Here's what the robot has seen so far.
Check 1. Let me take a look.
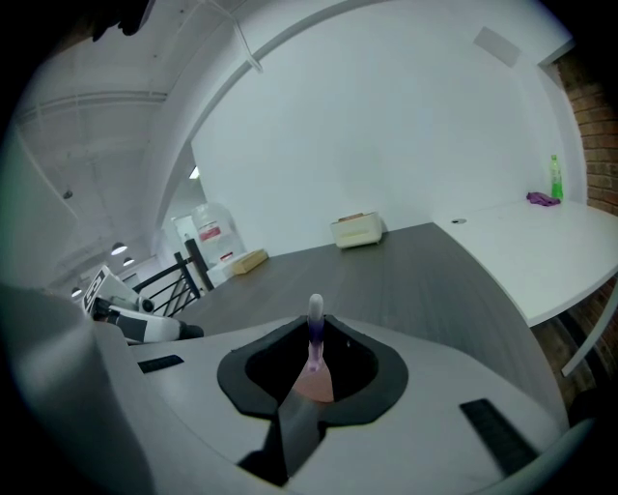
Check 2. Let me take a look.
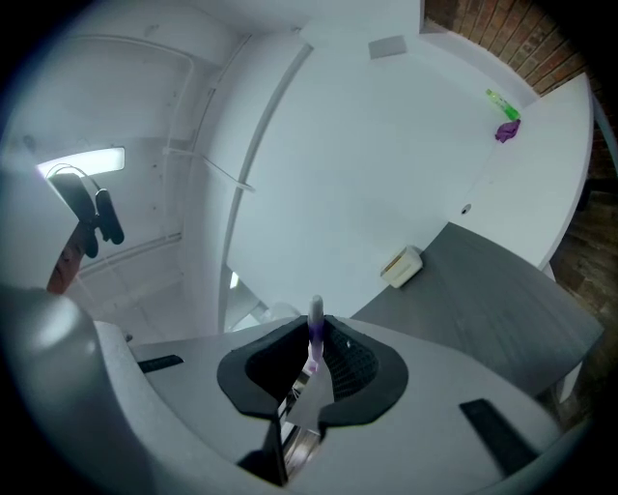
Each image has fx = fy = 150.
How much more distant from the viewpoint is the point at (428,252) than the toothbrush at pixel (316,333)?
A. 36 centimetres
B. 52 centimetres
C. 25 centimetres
B
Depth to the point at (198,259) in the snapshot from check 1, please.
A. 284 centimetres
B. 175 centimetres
B
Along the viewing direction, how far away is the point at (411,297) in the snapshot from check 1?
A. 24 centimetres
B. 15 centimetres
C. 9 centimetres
A
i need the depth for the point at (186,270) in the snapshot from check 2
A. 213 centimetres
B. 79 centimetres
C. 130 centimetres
A
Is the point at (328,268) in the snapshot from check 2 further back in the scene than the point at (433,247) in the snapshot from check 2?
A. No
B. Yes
B
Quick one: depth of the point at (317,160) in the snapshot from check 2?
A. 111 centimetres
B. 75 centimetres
B
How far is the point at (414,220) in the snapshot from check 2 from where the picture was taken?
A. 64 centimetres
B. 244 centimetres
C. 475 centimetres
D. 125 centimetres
A
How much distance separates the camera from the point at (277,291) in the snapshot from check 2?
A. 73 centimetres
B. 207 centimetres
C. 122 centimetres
C
